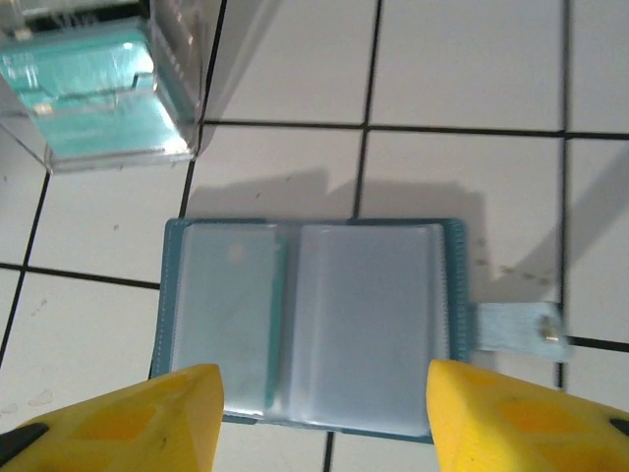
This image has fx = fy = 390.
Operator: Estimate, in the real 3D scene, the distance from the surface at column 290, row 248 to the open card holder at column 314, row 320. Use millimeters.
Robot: The distance is about 39 millimeters.
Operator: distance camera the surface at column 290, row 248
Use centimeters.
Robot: The surface at column 290, row 248 sits about 20.1 centimeters away.
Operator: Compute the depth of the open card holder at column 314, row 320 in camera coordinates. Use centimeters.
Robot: Maybe 19.0 centimeters.
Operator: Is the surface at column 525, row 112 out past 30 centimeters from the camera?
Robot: No
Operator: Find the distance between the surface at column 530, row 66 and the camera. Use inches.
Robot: 8.0 inches or so.
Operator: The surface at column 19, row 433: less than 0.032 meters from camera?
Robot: No
